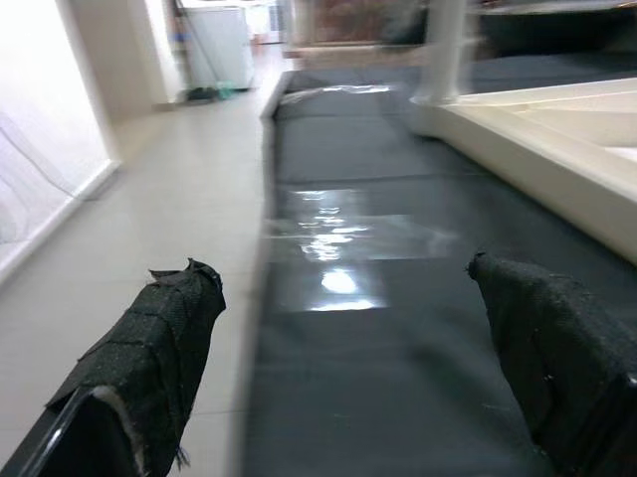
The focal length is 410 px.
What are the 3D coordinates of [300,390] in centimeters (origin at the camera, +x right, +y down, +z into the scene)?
(-1.0, 7.1, 19.5)

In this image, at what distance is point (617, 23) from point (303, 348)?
103.4cm

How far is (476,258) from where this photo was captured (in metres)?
0.108

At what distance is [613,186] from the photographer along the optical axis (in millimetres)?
265

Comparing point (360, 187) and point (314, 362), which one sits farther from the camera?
point (360, 187)

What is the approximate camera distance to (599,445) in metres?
0.061

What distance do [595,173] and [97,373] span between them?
1.069 ft

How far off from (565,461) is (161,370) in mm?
70

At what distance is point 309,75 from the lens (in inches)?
35.48

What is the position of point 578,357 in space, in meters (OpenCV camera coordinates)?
(0.042, 0.018, 0.065)

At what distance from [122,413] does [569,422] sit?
0.233 feet

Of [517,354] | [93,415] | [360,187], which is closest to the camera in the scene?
[93,415]

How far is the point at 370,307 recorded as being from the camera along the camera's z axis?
242 mm

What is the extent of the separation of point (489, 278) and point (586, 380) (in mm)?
36

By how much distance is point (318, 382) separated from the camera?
19.7 centimetres

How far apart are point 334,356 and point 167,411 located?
0.146 metres

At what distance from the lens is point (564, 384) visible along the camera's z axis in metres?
0.068

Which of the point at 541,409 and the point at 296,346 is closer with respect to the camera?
the point at 541,409

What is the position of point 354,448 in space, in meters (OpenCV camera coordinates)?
(0.014, 0.084, 0.164)

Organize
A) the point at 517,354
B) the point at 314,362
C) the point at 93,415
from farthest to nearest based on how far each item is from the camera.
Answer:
1. the point at 314,362
2. the point at 517,354
3. the point at 93,415

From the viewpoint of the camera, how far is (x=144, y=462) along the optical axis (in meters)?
0.068

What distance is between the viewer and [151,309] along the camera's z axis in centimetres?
7.5

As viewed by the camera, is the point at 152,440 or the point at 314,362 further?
the point at 314,362
